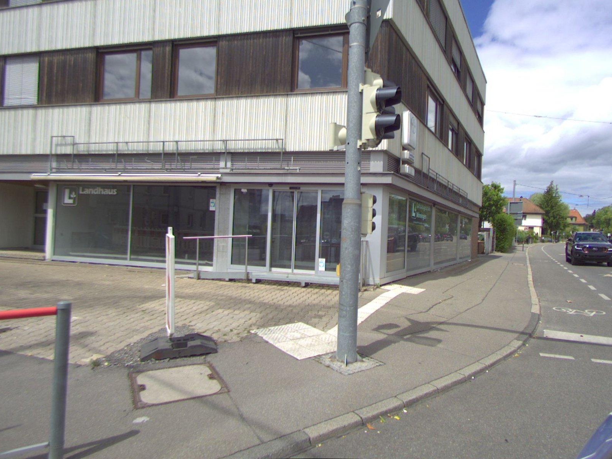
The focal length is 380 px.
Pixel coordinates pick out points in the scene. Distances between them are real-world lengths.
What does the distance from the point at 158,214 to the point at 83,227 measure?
374 cm

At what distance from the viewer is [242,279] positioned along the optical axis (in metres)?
8.96

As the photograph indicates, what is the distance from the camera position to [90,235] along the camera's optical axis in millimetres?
12826

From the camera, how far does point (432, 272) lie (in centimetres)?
1234

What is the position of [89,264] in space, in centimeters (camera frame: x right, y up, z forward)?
(-608, -94, 1090)

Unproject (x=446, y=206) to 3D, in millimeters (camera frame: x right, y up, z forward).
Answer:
(5579, 883, 14837)

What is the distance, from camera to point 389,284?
908 centimetres

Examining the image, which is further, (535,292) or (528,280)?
(528,280)

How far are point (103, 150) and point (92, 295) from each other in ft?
18.7

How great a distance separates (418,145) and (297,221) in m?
4.23

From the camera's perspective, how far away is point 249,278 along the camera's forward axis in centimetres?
895

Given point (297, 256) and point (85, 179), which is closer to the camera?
point (297, 256)

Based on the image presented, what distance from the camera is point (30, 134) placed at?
38.3 ft

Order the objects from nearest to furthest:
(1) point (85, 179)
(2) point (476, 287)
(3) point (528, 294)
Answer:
(3) point (528, 294) → (2) point (476, 287) → (1) point (85, 179)

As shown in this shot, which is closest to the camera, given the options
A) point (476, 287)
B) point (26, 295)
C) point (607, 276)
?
point (26, 295)

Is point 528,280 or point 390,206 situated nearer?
point 390,206

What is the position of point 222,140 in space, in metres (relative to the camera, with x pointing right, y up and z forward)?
(-2.17, 2.24, 9.92)

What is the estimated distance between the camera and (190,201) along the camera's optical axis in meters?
18.4

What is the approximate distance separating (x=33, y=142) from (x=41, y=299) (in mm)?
7488

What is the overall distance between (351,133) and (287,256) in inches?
366

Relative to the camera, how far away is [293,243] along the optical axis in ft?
30.9

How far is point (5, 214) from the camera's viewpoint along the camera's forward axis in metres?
12.9

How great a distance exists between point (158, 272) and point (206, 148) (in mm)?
3294
